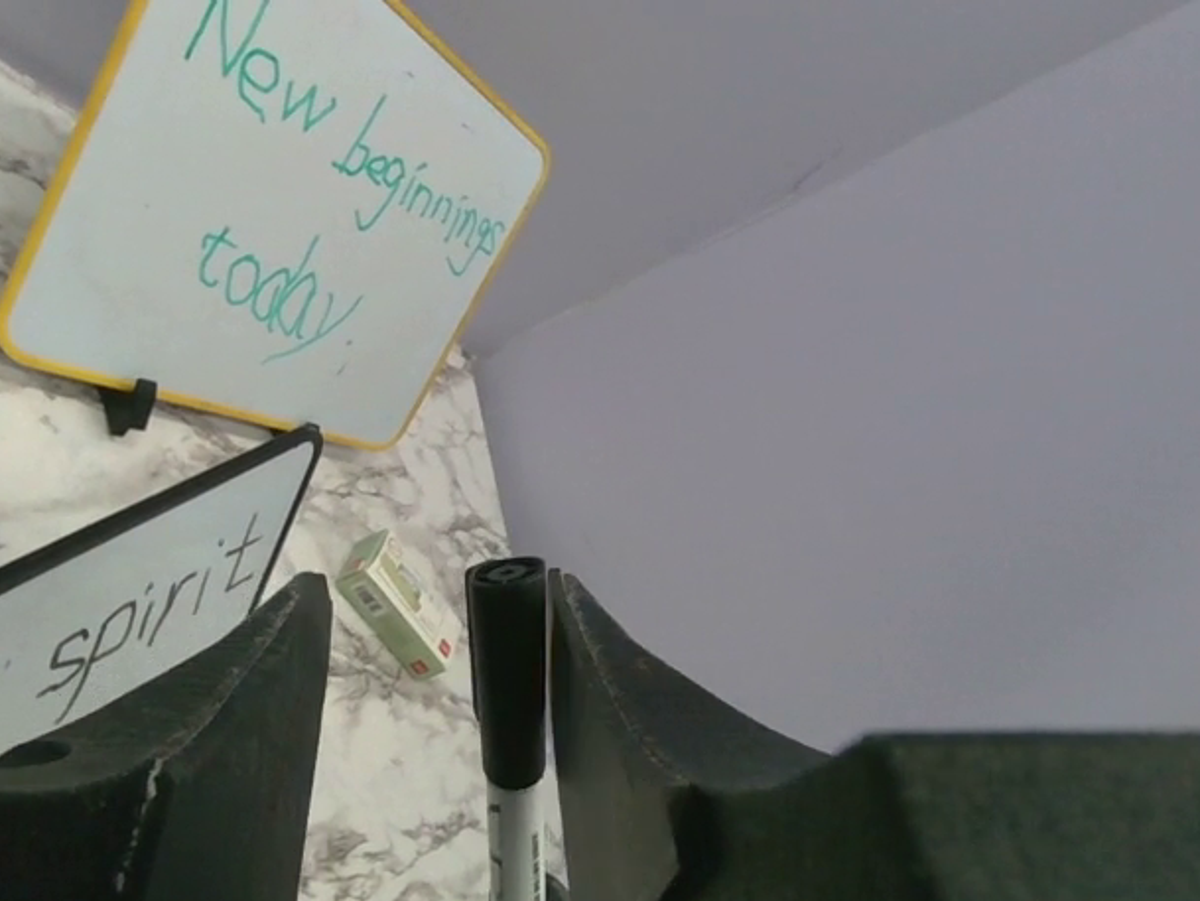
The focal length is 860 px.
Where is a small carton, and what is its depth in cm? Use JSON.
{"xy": [379, 586], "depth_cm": 64.1}
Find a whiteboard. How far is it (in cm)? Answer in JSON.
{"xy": [292, 196], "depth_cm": 52.3}
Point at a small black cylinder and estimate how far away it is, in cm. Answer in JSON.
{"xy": [507, 580], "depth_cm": 13.0}
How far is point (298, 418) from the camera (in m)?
0.63
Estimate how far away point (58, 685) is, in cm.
28.3
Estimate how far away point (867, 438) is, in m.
0.78
